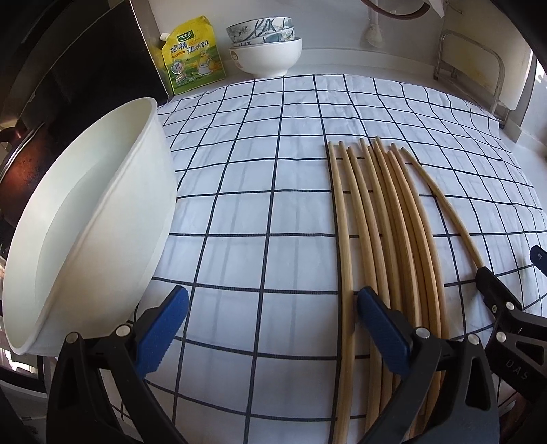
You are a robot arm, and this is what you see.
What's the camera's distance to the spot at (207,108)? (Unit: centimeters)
Approx. 26.7 centimeters.
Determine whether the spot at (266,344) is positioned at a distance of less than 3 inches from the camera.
Nope.
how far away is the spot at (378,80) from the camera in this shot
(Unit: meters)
Approx. 0.228 meters.
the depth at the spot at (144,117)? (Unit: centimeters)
Approx. 16.8 centimeters.
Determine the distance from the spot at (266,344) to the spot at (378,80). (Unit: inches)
Approx. 14.0 inches.
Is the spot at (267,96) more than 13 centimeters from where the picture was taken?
Yep.
